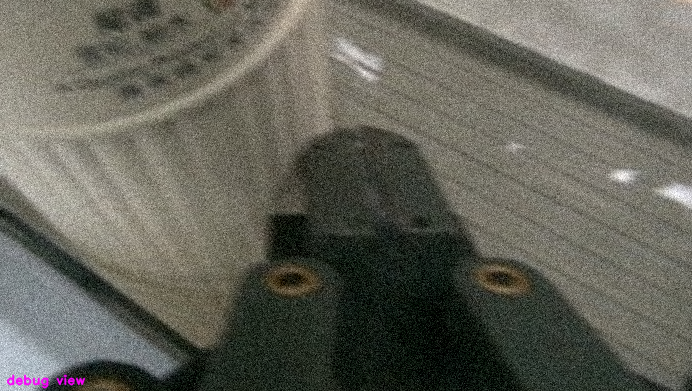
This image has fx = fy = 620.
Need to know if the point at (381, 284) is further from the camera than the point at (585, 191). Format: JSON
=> {"result": false}
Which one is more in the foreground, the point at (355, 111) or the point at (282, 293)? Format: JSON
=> {"result": "point at (282, 293)"}
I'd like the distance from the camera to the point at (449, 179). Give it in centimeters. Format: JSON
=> {"result_cm": 19.3}
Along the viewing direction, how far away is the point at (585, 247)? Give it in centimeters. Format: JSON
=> {"result_cm": 18.4}
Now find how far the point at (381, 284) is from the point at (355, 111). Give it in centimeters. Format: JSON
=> {"result_cm": 12.8}
